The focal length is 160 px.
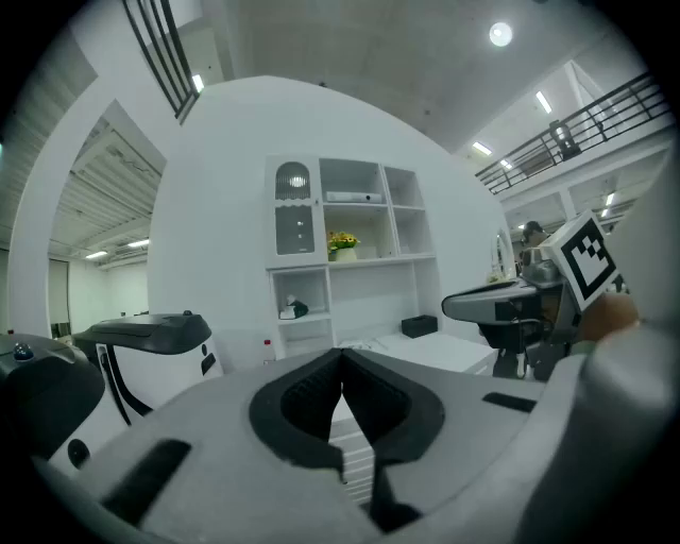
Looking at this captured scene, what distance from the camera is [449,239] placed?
1.291 metres

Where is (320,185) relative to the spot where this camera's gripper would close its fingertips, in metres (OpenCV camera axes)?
(-0.117, -0.514, 0.683)

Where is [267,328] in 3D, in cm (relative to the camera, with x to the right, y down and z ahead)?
(-45.6, 35.7, 91.2)

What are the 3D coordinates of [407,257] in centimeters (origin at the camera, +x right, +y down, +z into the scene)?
(38.4, -8.0, 88.2)

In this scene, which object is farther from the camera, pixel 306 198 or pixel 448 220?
pixel 448 220

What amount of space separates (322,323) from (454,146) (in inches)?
111.37

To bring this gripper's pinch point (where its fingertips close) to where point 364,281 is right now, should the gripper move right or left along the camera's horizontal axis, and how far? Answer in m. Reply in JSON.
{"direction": "right", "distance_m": 0.155}

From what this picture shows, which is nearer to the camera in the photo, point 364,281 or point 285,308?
point 285,308

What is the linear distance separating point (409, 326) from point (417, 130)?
2125 mm

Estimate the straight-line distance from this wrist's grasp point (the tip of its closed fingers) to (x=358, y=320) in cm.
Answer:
96.9

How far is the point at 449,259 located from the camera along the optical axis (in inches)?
49.98

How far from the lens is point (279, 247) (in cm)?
72.4

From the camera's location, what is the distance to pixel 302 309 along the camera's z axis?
0.807m

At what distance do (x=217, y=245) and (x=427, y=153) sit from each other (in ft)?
6.973

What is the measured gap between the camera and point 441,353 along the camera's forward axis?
674 millimetres

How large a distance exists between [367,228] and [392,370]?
42.85 inches

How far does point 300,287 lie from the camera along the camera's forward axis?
96.7cm

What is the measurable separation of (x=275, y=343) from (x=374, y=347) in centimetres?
54.8

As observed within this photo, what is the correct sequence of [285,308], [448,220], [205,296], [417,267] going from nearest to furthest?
[285,308]
[205,296]
[417,267]
[448,220]

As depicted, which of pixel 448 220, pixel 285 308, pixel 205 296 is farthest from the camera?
pixel 448 220

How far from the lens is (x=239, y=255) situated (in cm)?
91.6

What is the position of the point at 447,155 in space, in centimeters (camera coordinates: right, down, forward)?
(129.6, -140.6, 147.7)

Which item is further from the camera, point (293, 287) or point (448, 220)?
point (448, 220)

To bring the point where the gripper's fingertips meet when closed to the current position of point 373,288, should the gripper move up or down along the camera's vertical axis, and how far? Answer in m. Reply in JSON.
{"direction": "down", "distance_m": 0.064}

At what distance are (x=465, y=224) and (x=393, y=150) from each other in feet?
3.406

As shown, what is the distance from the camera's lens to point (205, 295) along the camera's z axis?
2.767ft

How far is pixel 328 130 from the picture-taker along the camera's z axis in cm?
114.7
